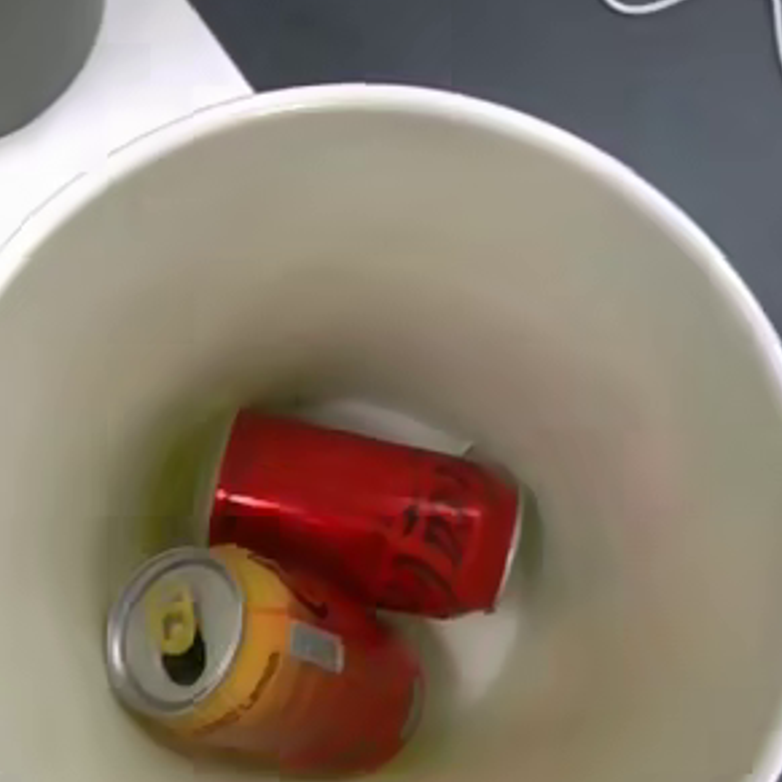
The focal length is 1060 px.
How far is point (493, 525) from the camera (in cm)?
38.7
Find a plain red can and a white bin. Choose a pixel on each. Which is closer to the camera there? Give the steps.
Plain red can: pixel (369, 511), depth ≈ 38.2 cm
White bin: pixel (654, 305), depth ≈ 25.5 cm
Comparison: 25.5 < 38.2
Closer to the camera: white bin
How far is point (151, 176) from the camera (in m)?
0.231
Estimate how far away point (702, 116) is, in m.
0.779
